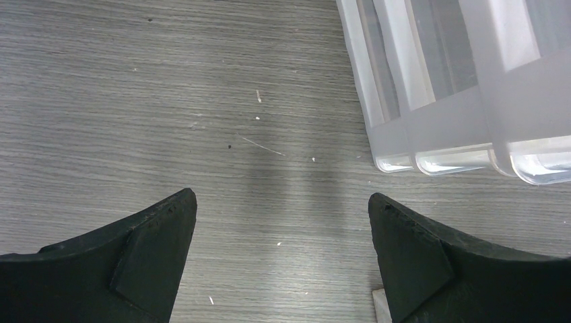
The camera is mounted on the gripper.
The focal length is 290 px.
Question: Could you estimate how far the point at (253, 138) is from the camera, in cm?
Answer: 23.2 cm

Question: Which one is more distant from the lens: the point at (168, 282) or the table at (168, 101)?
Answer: the table at (168, 101)

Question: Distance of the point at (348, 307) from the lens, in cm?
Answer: 23.3 cm

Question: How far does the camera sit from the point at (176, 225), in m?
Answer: 0.121 m

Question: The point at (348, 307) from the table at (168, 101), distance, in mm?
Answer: 219 mm

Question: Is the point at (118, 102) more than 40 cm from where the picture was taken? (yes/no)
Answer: no

